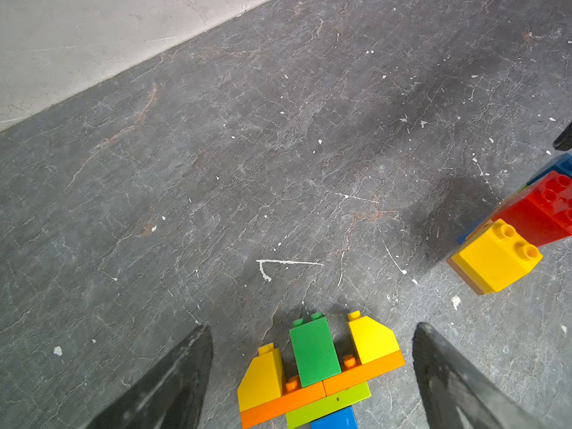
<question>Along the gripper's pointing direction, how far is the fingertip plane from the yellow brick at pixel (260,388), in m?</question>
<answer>Roughly 0.039 metres.</answer>
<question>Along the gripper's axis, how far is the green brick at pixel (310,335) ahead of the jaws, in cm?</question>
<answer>Roughly 6.3 centimetres.</answer>
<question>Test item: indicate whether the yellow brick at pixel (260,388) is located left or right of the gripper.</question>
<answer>Left.</answer>
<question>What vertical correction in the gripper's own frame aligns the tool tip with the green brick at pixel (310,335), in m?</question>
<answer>0.083 metres down.</answer>
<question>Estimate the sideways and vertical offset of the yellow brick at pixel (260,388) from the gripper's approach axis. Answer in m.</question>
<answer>0.037 metres to the left, then 0.105 metres down.</answer>
